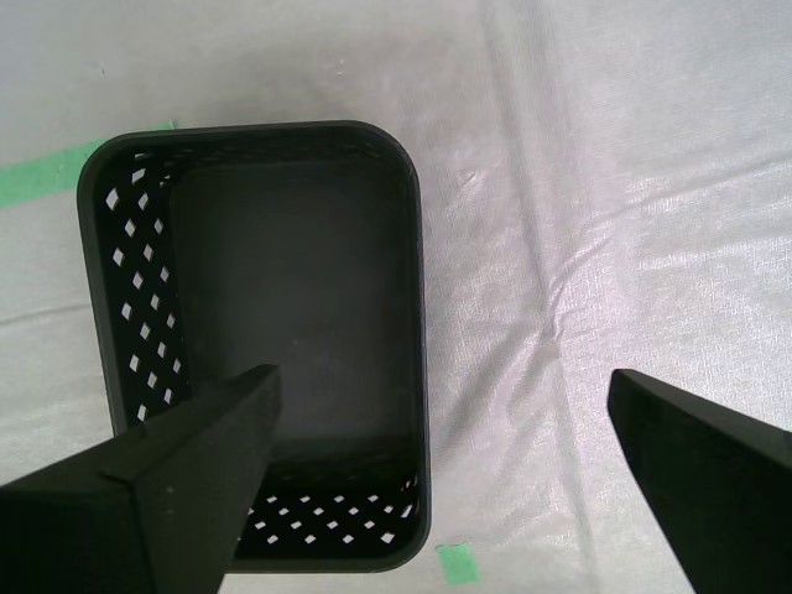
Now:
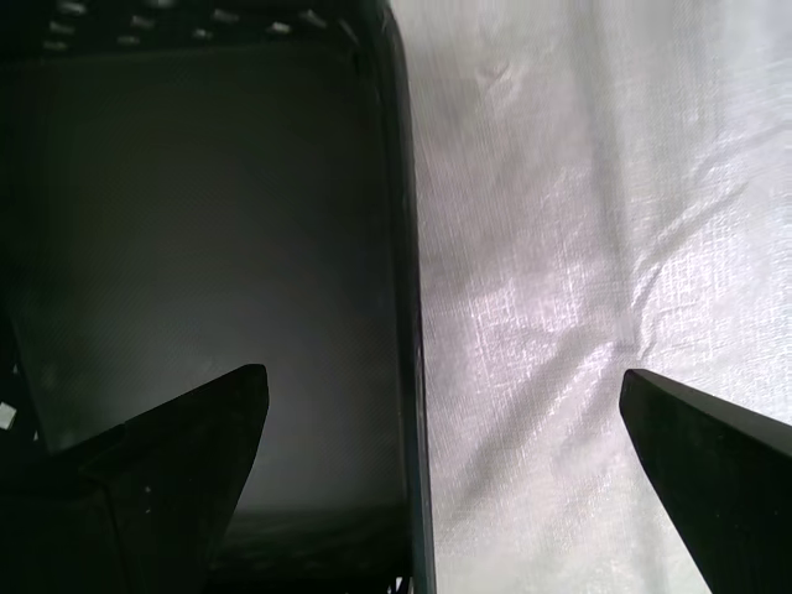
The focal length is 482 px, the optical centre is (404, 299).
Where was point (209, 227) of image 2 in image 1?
[304, 257]
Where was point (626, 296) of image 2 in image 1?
[545, 302]
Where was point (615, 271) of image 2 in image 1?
[538, 287]
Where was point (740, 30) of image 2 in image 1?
[597, 158]
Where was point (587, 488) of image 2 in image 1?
[528, 426]
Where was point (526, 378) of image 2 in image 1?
[489, 352]
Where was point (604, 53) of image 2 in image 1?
[526, 168]
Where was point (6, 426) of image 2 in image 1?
[176, 371]
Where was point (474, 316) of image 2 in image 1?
[457, 312]
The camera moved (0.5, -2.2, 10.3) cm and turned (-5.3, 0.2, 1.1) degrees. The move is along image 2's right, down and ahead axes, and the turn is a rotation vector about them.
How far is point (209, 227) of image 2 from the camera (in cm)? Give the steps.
In image 1: (304, 257)
Lens distortion: small
With the camera's turn undone = (304, 257) rotated by (5.3, -0.2, -1.1) degrees = (300, 214)
Shift in x = 300 - 209 = 91 px
Pixels from centre = 300 - 404 = -104 px
Depth = (focal length * move right - pixels from centre * move ahead) / shift = (482 * 0.5 - (-104) * 10.3) / 91 = (241 - (-1071.2)) / 91 = 1312.2 / 91 = 14.4 cm
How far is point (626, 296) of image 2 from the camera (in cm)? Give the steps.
In image 1: (545, 302)
Lens distortion: small
With the camera's turn undone = (545, 302) rotated by (5.3, -0.2, -1.1) degrees = (543, 255)
Shift in x = 543 - 626 = -83 px
Pixels from centre = 543 - 404 = 139 px
Depth = (focal length * move right - pixels from centre * move ahead) / shift = (482 * 0.5 - 139 * 10.3) / (-83) = (241 - 1431.7) / (-83) = -1190.7 / (-83) = 14.3 cm
